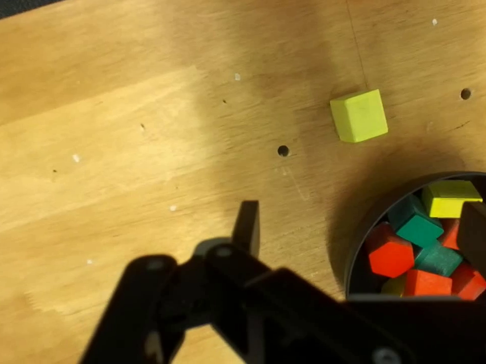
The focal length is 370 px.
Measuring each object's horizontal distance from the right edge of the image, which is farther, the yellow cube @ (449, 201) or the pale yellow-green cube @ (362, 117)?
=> the pale yellow-green cube
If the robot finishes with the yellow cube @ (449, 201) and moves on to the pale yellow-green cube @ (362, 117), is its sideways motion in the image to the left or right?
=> left
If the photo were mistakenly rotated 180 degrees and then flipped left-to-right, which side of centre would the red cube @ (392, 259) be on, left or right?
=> right
